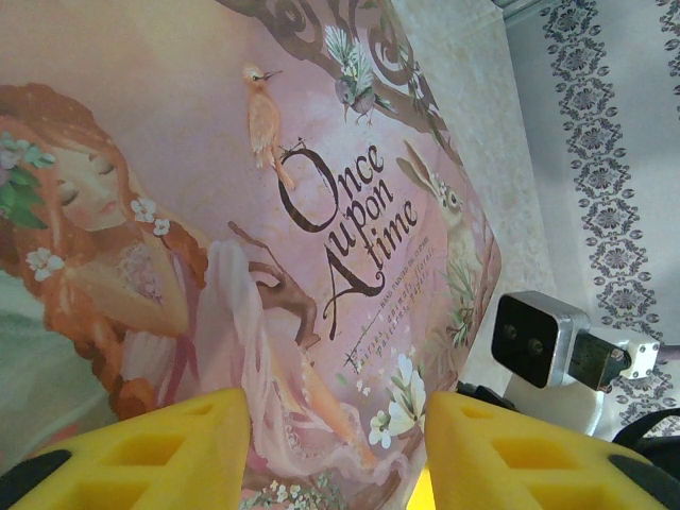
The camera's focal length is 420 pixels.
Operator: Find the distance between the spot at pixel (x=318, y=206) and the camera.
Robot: 136 mm
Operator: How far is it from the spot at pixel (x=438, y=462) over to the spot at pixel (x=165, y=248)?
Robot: 75 mm
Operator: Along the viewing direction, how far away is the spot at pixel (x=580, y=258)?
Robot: 633 mm
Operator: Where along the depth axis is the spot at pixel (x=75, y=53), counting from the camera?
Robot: 87 mm
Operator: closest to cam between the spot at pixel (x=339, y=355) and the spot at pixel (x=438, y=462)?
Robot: the spot at pixel (x=438, y=462)
